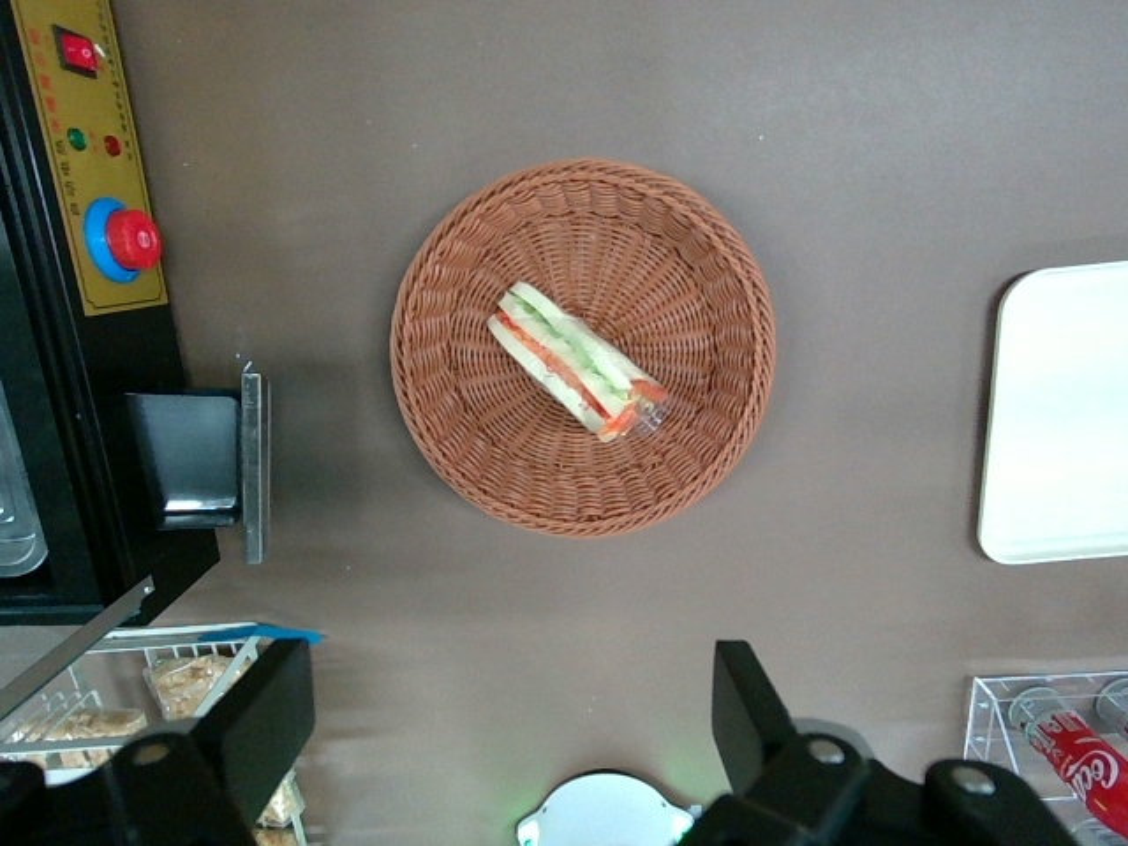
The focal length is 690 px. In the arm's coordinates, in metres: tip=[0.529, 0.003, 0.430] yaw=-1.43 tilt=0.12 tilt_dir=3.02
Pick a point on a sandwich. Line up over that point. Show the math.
Sandwich: pixel (580, 362)
Going straight down, the gripper lands at: (562, 374)
Offset right in the image ≈ 0.012 m
Offset up in the image ≈ 0.008 m
Image right, in the arm's axes = (cos(yaw), sin(yaw)) = (cos(-1.43), sin(-1.43)) = (0.140, -0.990)
Image up, in the arm's axes = (-sin(yaw), cos(yaw)) = (0.990, 0.140)
Move = offset right · image right + offset up · image up = 0.012 · (0.140, -0.990) + 0.008 · (0.990, 0.140) = (0.010, -0.011) m
Goal = tip + move = (0.529, 0.003) + (0.010, -0.011) = (0.539, -0.008) m
Length of the move = √(0.010² + (-0.011)²) = 0.015 m
Already lined up (within 0.02 m)? 0.015 < 0.02, so yes
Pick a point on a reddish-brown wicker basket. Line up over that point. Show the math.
Reddish-brown wicker basket: pixel (460, 443)
Going straight down, the gripper lands at: (562, 374)
Offset right in the image ≈ -0.088 m
Offset up in the image ≈ -0.071 m
Image right, in the arm's axes = (cos(yaw), sin(yaw)) = (cos(-1.43), sin(-1.43)) = (0.140, -0.990)
Image up, in the arm's axes = (-sin(yaw), cos(yaw)) = (0.990, 0.140)
Move = offset right · image right + offset up · image up = -0.088 · (0.140, -0.990) + (-0.071) · (0.990, 0.140) = (-0.083, 0.077) m
Goal = tip + move = (0.529, 0.003) + (-0.083, 0.077) = (0.446, 0.080) m
Length of the move = √((-0.083)² + 0.077²) = 0.113 m
Already lined up (within 0.02 m)? 0.113 ≥ 0.02, so no
